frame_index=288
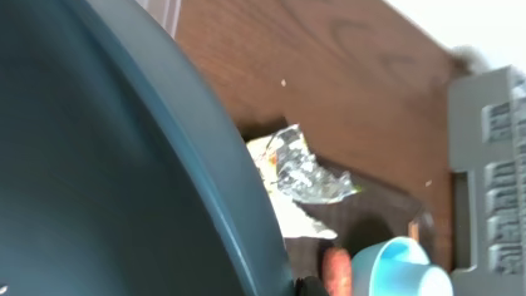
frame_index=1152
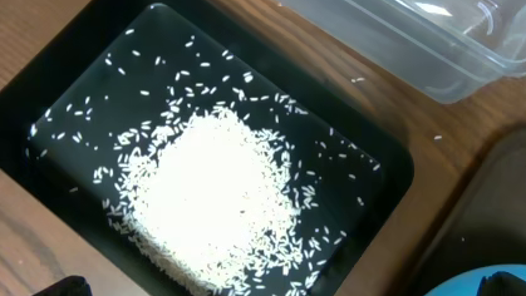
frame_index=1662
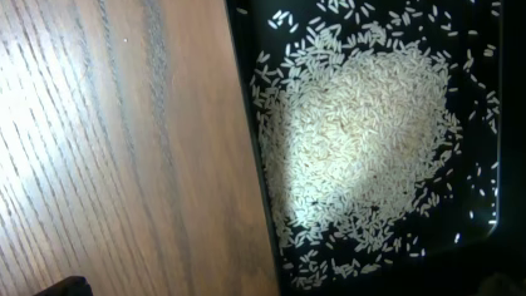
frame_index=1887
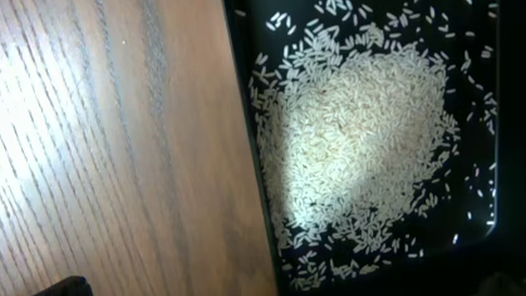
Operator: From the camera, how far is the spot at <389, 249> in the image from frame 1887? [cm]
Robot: 28.6 cm.
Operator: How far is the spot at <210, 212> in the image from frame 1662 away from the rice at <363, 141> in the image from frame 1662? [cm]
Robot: 10.7 cm.
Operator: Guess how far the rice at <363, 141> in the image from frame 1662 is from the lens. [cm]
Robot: 25.8 cm.
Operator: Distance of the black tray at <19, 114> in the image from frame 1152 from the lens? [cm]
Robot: 31.7 cm.
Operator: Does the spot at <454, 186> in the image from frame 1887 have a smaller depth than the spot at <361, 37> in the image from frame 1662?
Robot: No.
